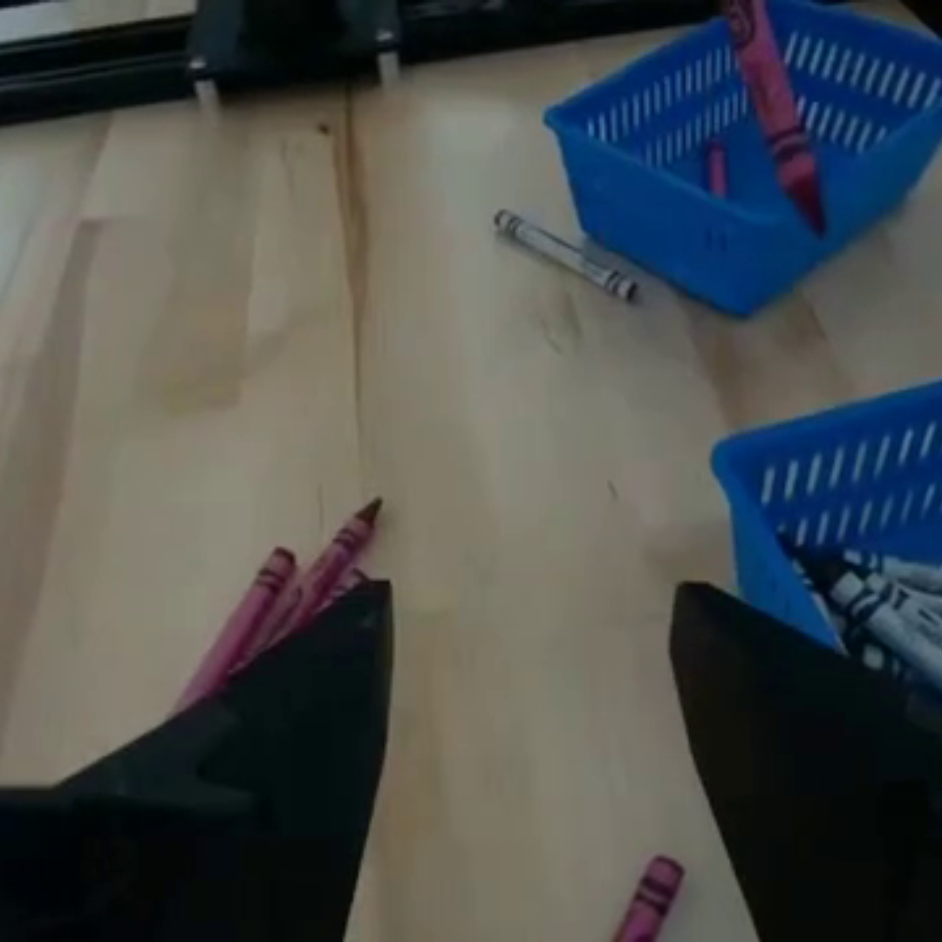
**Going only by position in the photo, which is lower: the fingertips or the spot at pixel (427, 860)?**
the spot at pixel (427, 860)

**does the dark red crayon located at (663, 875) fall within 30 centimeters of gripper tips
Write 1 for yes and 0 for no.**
1

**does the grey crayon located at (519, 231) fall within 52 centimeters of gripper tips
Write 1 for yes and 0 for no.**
1

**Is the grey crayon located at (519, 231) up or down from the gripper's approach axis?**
up

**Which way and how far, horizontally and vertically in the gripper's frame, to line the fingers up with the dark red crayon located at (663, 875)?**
right by 3.9 centimeters; down by 10.9 centimeters

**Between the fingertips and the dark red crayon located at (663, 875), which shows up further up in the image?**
the fingertips

